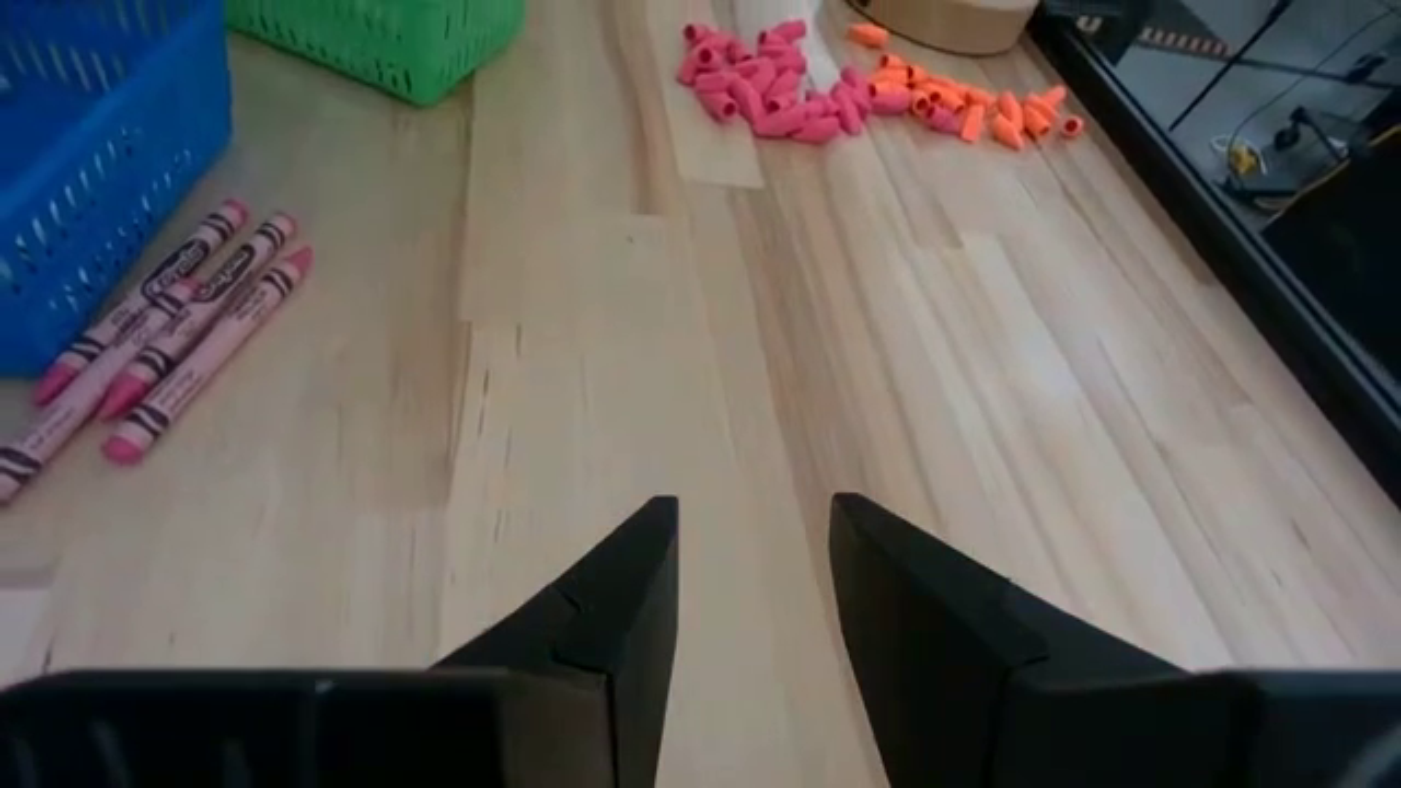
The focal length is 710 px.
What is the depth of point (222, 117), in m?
0.261
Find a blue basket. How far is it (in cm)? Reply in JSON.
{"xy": [95, 66], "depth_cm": 25.9}
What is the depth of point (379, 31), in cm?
28.8
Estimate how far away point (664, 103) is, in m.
0.357
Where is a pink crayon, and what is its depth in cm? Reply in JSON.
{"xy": [158, 412], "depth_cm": 20.0}
